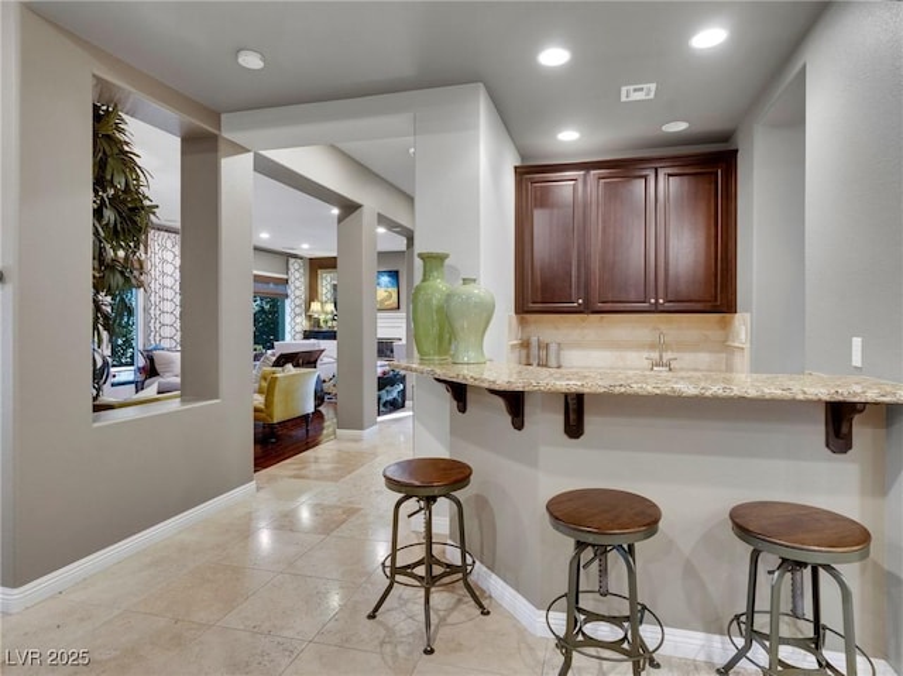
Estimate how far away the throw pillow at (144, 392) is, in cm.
578.1
